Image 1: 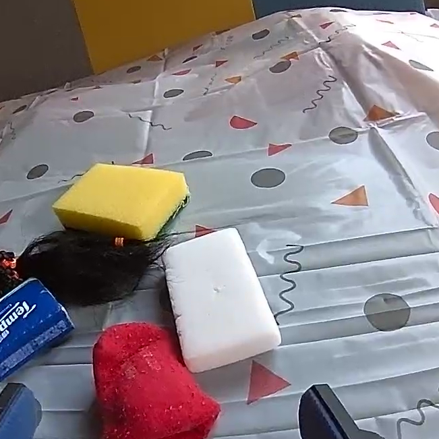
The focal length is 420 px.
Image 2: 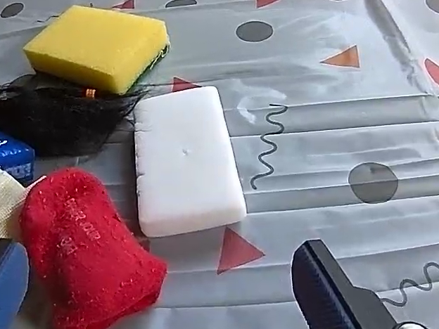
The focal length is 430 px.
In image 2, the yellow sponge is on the left.
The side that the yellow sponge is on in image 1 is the left.
